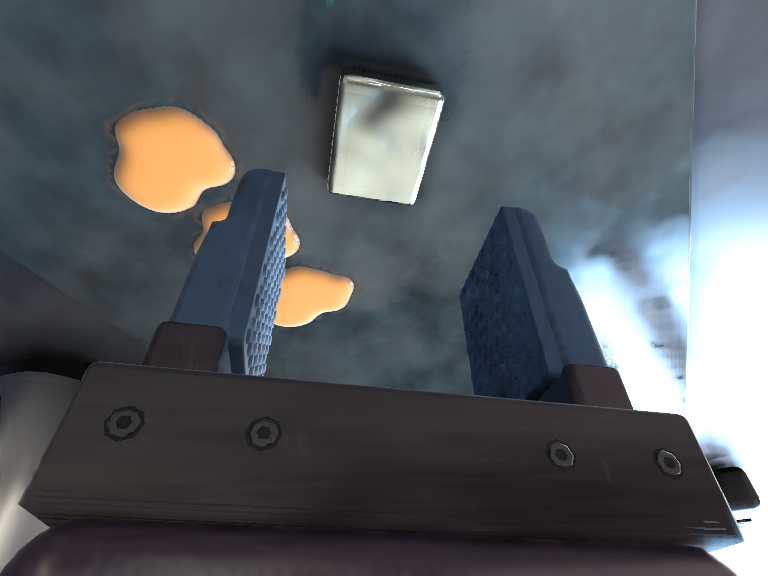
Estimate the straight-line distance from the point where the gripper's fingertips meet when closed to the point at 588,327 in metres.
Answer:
0.060

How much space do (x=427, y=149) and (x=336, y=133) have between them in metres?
0.033

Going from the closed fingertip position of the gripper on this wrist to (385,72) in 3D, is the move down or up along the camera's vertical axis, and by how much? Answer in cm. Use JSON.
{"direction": "up", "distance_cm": 5.9}

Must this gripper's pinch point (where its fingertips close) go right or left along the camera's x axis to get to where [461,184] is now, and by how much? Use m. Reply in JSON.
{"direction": "right", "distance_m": 0.032}

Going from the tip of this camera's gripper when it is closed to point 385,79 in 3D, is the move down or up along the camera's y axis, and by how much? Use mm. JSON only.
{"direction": "up", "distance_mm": 55}

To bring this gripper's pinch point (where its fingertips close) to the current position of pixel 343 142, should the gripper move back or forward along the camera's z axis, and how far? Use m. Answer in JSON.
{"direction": "forward", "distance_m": 0.029}

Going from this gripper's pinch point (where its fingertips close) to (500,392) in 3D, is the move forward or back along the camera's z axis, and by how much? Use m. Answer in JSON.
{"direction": "back", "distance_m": 0.026}

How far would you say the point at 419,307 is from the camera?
24.1 cm

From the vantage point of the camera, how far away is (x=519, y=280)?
0.341 ft

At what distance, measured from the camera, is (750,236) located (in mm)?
211

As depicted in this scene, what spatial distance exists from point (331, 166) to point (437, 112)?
44 millimetres

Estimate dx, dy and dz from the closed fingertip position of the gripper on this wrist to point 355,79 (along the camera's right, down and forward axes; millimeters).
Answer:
(-9, -54, 14)

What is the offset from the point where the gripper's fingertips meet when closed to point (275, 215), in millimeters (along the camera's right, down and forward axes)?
(-25, -3, -29)

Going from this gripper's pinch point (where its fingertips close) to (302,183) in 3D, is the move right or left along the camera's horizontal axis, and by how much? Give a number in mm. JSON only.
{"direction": "left", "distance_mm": 33}

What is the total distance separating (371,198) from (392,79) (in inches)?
1.81

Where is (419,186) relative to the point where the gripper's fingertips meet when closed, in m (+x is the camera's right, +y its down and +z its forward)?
(0.015, -0.028, 0.053)

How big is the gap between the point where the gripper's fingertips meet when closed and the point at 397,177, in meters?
0.050

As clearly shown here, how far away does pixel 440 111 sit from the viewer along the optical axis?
0.153 metres

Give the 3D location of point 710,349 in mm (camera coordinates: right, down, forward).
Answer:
(205, 39, 281)

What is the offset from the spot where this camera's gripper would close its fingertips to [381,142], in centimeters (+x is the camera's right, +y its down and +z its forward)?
(-0.1, -3.8, 3.0)
